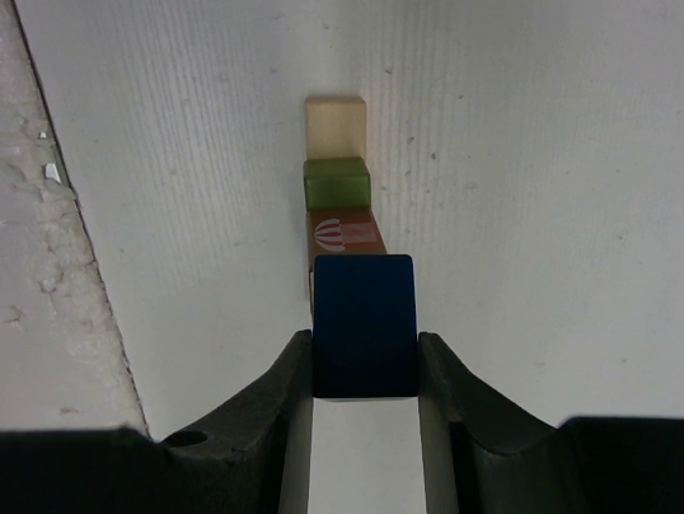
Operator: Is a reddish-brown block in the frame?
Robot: Yes
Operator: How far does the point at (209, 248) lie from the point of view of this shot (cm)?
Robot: About 27.7 cm from the camera.
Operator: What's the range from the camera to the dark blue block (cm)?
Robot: Estimated at 13.5 cm.
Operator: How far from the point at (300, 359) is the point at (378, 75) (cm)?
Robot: About 17.2 cm apart.
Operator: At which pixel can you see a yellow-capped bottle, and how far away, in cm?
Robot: I can't answer that: there isn't a yellow-capped bottle in the photo.
